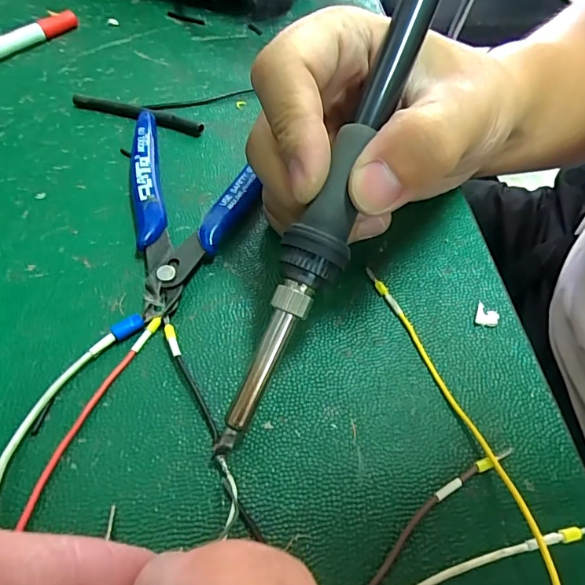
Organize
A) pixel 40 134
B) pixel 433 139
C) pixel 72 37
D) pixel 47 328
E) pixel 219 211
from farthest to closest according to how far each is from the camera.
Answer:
pixel 72 37
pixel 40 134
pixel 219 211
pixel 47 328
pixel 433 139

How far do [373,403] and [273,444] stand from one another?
39 millimetres

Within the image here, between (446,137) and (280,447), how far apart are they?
111mm

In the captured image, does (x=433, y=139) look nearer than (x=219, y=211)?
Yes

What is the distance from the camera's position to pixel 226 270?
0.20 meters

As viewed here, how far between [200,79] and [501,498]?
0.26 meters

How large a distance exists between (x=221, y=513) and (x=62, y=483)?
5.2 cm

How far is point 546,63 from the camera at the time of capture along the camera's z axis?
22.1 centimetres

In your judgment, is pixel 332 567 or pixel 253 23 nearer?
pixel 332 567

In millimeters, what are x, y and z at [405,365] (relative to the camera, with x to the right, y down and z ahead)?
(43, 28, 177)

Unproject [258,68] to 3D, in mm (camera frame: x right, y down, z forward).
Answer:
(-11, -70, 146)

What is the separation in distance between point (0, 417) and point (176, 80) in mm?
209

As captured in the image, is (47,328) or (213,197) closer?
(47,328)

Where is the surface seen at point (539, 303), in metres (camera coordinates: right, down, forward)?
(0.204, 0.009, 0.382)

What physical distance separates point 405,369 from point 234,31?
0.856 ft

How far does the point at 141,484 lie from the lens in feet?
0.48

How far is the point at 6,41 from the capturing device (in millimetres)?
278

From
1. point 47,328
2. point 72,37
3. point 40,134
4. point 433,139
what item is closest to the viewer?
point 433,139

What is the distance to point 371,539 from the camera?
14.2cm

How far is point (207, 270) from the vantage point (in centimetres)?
19.6

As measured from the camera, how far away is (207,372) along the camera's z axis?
0.17 metres

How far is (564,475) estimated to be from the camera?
6.15 inches

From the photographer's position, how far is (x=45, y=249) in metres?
0.20
